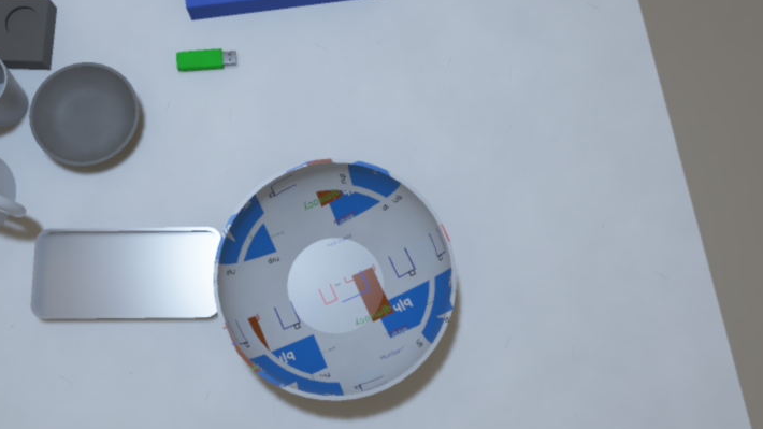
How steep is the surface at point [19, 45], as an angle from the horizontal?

About 0 degrees

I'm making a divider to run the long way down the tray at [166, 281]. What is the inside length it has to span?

About 14.8 cm

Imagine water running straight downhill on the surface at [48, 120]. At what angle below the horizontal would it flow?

About 40 degrees

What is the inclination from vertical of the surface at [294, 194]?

About 35 degrees

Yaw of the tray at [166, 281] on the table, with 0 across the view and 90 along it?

About 1 degree

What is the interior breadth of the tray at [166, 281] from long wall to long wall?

About 7.0 cm

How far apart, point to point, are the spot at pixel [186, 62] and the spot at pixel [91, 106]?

About 9.0 cm

